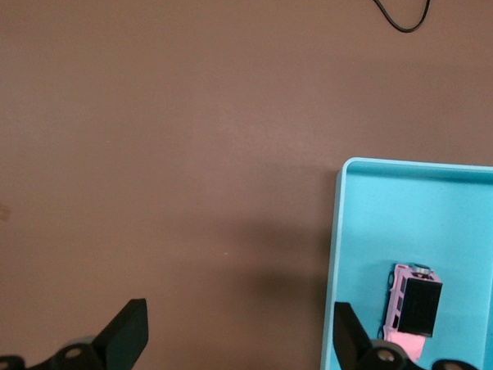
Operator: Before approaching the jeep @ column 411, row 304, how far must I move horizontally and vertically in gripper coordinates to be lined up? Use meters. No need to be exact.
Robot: It's 0.19 meters to the right and 0.10 meters down.
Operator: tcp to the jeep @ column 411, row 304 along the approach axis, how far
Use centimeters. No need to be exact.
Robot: Around 21 centimeters forward.
